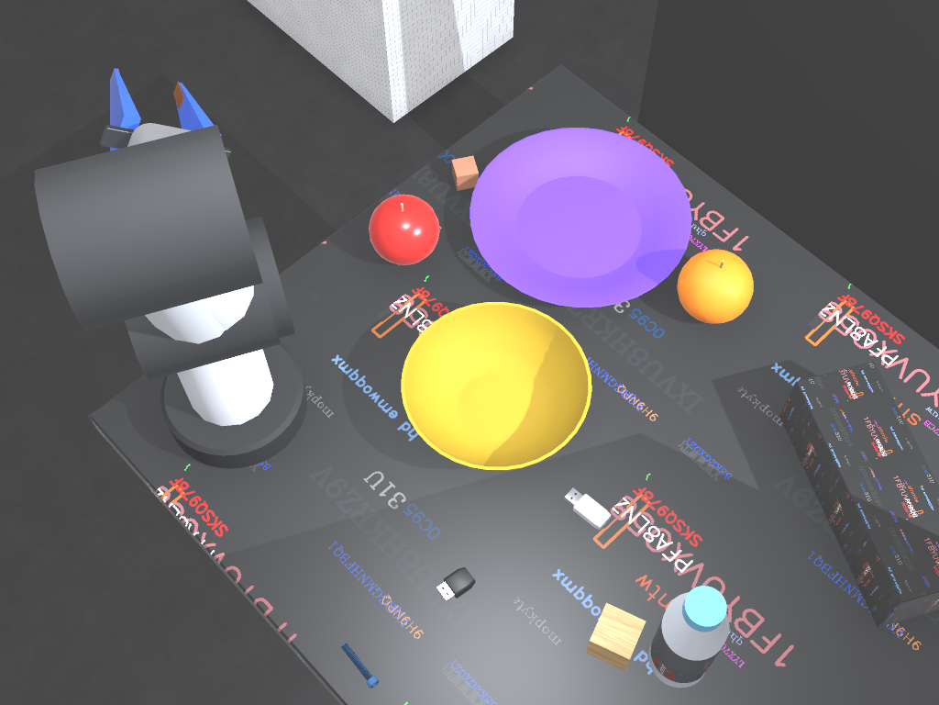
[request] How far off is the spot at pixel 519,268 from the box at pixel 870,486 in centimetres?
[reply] approx. 37.8 centimeters
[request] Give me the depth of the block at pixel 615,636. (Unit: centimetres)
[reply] approx. 94.5 centimeters
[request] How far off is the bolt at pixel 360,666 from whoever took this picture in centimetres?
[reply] approx. 96.2 centimeters
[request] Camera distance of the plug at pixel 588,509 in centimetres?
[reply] approx. 102.6 centimeters
